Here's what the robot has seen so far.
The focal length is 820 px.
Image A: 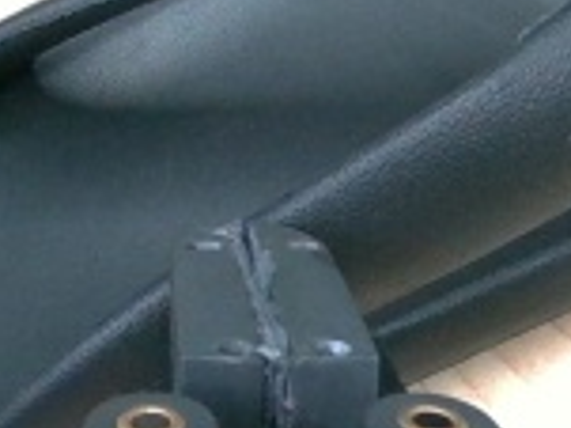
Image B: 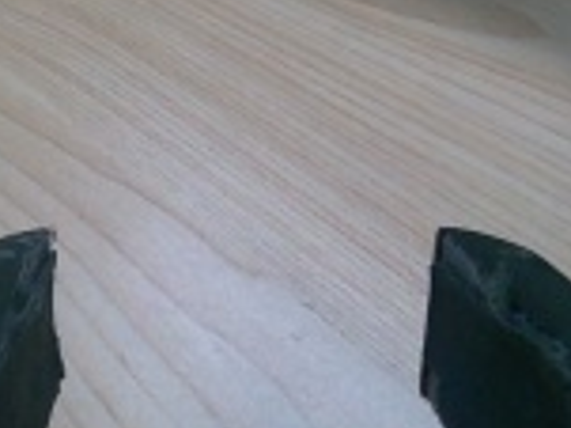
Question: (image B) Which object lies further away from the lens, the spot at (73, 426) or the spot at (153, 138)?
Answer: I think the spot at (153, 138).

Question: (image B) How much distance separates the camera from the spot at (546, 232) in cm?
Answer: Maybe 17.9 cm.

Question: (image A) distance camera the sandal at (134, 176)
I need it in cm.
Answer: About 15.4 cm from the camera.

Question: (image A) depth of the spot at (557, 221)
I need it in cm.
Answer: Estimated at 13.8 cm.

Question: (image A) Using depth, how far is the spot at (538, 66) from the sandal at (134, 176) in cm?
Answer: Looks like 7.6 cm.

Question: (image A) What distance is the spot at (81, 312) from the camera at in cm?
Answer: 13.9 cm.

